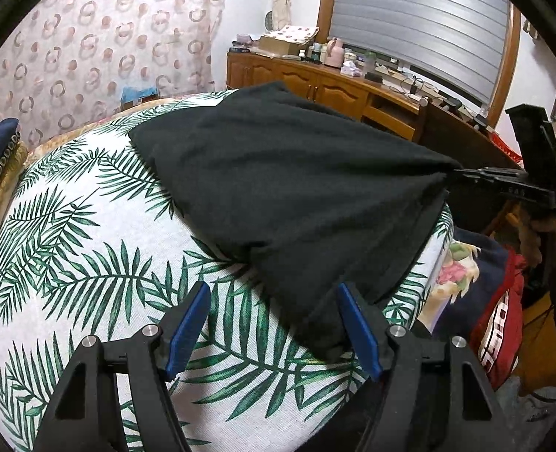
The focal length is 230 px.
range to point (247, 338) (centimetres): 11.9
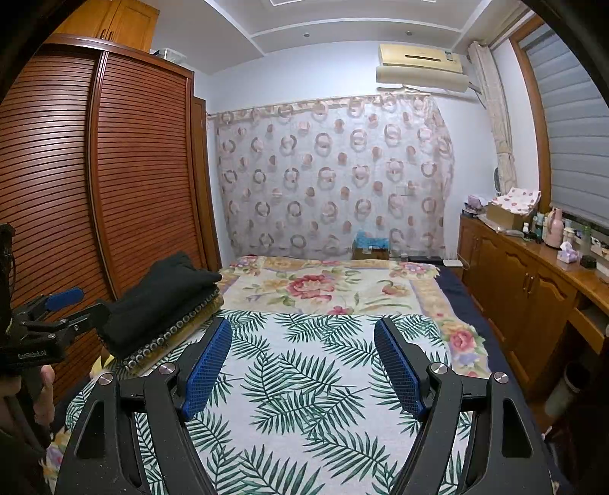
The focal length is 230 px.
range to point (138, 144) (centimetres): 77.8
